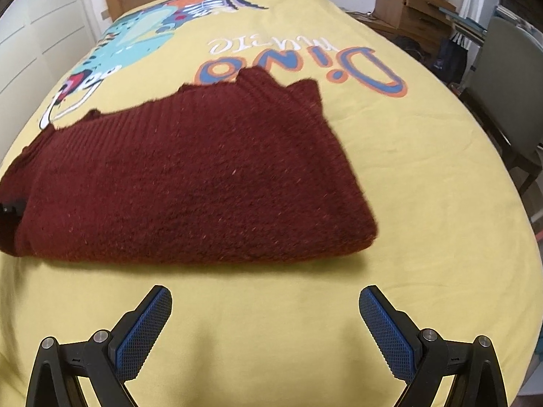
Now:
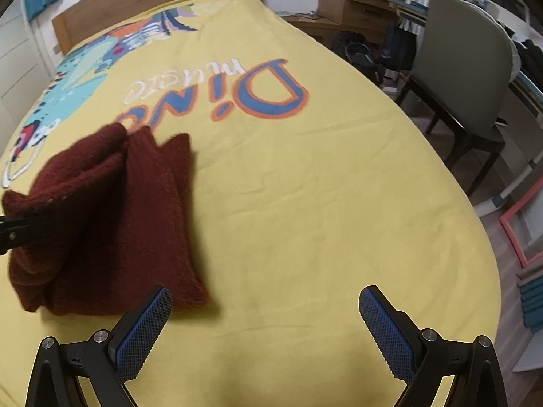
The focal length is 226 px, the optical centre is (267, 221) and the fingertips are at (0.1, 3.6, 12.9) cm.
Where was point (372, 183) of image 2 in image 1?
[471, 170]
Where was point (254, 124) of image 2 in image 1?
[372, 94]
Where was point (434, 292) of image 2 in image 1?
[513, 274]
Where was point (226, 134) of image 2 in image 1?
[349, 96]
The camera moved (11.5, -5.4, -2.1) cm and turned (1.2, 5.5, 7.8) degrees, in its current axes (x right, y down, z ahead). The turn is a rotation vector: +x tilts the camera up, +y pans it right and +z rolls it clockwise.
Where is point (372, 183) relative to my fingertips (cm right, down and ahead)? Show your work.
Match in image 1: (471, 170)
Lens distortion: too large to triangulate
Depth ≈ 25.4 cm
Right of the camera ≈ 13.0 cm
Down from the camera ≈ -4.7 cm
Offset = (right, down, depth) - fingertips = (13.0, -4.7, 25.4) - (0.1, 3.6, 12.9) = (12.9, -8.3, 12.5) cm
Would closing now pinch that exact spot? no
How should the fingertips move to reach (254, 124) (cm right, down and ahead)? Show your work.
Match in image 1: (372, 94)
Lens distortion: too large to triangulate
Depth ≈ 29.2 cm
Right of the camera ≈ -1.8 cm
Down from the camera ≈ -13.4 cm
Offset = (right, down, depth) - fingertips = (-1.8, -13.4, 29.2) - (0.1, 3.6, 12.9) = (-1.9, -17.0, 16.3) cm
Would closing now pinch that exact spot? no
